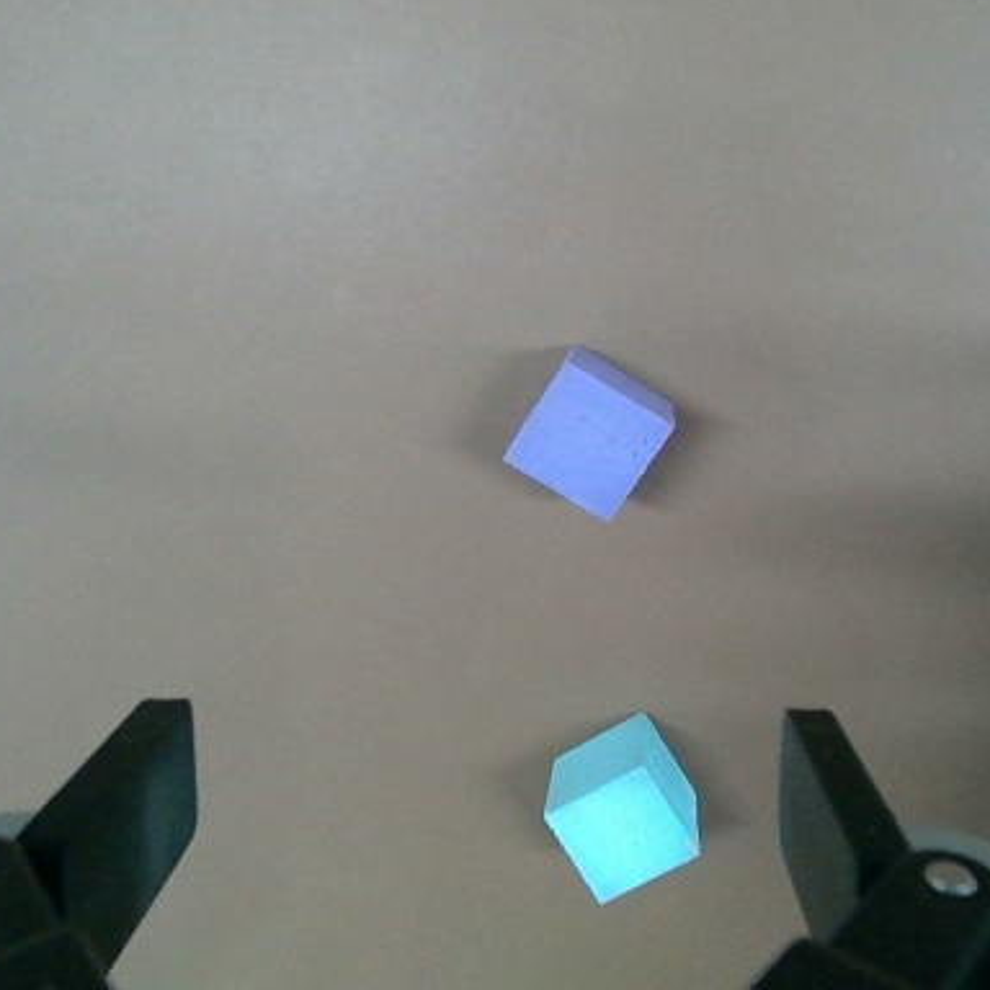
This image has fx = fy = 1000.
**how wide is the sky-blue block at (622, 810), more than 10 cm?**
nope

**Give the depth of the sky-blue block at (622, 810) relative to the camera. Reply in plain English.**
The sky-blue block at (622, 810) appears at a camera distance of 52.0 cm.

